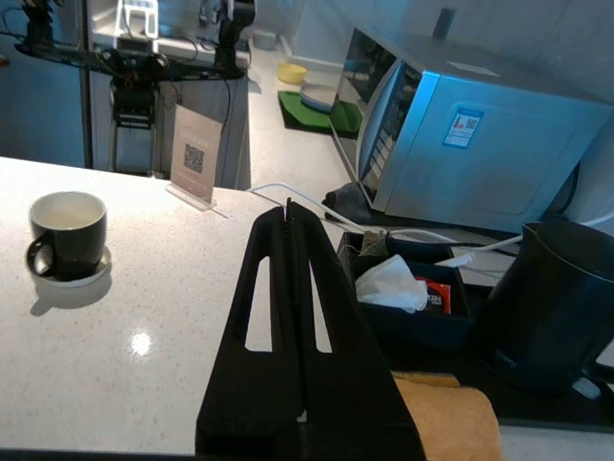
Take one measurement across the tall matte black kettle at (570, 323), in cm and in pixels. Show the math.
True span ≈ 20.1 cm
Endpoints: (570, 222), (570, 386)
Span in the image = 386 − 222 = 164 px
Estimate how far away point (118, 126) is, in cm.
148.3
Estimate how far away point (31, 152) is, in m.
1.754
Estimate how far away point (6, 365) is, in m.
0.438
